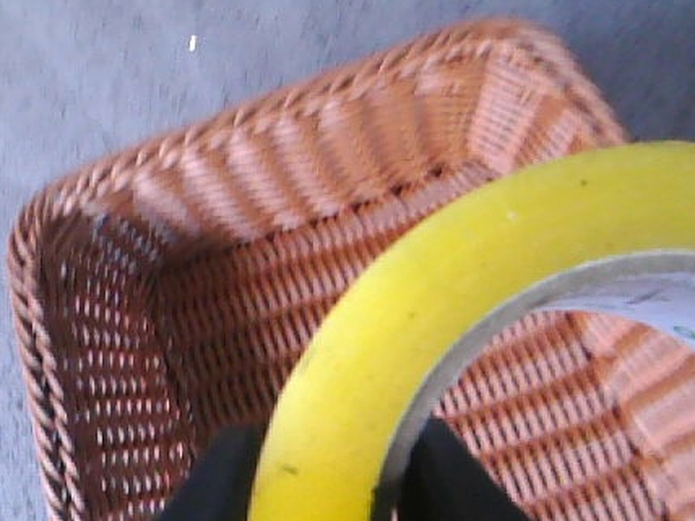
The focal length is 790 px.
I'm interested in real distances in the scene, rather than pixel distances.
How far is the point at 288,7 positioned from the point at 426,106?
0.132 metres

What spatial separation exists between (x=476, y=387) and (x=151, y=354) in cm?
15.2

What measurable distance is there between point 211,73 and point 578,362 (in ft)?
0.812

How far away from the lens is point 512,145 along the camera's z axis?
0.336 m

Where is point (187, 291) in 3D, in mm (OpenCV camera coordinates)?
(-77, 15, 385)

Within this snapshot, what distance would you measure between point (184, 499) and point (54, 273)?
0.287m

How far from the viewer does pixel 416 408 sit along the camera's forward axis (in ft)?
0.302

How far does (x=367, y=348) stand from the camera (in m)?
0.092

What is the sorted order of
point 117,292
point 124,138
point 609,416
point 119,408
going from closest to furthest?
point 609,416 < point 119,408 < point 117,292 < point 124,138

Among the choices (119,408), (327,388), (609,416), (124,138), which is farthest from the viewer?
(124,138)

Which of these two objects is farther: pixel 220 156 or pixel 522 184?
pixel 220 156

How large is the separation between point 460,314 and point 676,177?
3.1cm

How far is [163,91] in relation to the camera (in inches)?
17.25

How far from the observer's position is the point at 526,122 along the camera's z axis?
1.079 feet

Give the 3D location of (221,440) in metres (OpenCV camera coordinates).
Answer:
(-0.017, 0.024, 0.105)

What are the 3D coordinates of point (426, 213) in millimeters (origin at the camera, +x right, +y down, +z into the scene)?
(37, -22, 376)

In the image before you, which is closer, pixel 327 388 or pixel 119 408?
pixel 327 388

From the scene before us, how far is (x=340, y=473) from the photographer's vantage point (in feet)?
0.296

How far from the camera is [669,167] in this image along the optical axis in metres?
0.097

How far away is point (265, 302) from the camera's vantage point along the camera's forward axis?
377 millimetres

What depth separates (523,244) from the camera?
9.4 centimetres

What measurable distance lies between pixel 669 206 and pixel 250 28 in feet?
1.247

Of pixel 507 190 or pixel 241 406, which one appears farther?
pixel 241 406
